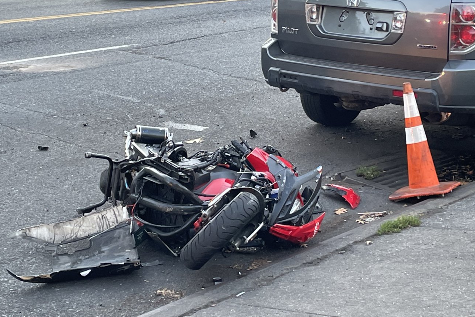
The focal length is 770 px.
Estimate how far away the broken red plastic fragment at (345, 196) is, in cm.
527.7
